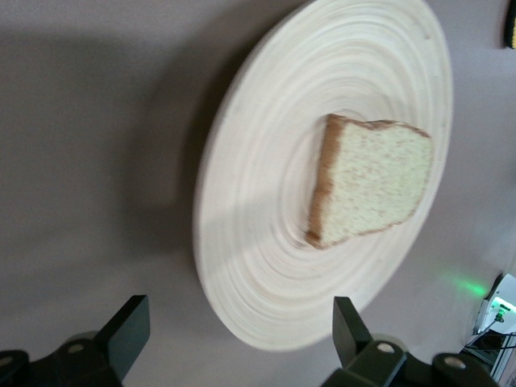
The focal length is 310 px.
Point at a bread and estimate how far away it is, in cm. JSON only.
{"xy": [375, 181], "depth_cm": 29.5}
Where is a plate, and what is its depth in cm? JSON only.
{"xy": [266, 243], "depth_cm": 25.9}
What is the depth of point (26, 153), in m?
0.154
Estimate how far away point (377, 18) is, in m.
0.227
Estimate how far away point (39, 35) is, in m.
0.143
